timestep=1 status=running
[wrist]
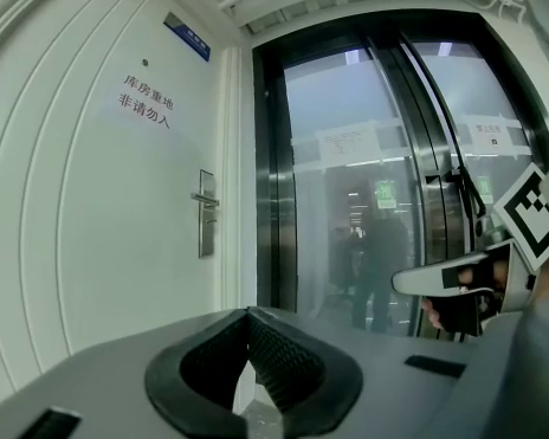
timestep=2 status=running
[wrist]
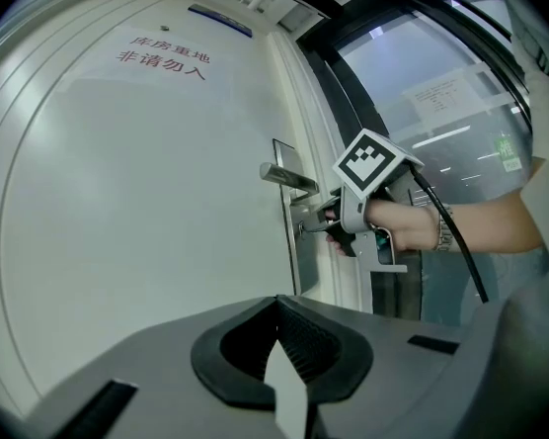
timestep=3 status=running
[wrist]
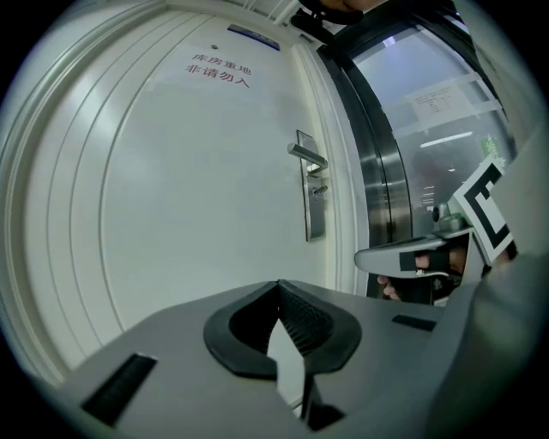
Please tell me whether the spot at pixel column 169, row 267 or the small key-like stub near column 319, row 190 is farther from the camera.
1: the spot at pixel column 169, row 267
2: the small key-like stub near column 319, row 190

2

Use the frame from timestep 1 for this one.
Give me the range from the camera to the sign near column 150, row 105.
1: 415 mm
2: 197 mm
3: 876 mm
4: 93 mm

1

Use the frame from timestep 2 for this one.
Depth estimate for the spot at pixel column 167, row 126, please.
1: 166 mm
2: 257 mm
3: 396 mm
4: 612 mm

1

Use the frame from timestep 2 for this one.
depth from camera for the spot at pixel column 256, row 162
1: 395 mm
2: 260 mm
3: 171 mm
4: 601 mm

2

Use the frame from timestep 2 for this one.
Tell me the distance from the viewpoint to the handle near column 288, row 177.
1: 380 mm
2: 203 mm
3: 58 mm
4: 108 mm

2

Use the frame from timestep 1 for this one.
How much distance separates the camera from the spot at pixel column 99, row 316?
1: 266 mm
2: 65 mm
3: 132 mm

1

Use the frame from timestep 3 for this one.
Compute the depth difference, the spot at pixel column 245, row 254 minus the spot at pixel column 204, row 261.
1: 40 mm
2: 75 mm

1

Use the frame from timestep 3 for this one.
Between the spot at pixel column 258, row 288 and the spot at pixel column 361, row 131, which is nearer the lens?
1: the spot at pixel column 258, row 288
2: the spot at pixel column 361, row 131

1

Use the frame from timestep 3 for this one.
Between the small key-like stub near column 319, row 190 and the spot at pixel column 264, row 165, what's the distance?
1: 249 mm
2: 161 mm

2

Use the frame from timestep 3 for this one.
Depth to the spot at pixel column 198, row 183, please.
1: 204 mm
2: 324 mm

1

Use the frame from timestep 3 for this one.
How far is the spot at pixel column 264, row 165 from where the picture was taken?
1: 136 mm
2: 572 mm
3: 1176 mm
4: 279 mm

4

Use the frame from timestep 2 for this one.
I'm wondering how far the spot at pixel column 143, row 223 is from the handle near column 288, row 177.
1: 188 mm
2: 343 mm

1

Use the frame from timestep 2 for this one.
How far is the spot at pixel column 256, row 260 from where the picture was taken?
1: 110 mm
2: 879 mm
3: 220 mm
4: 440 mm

3

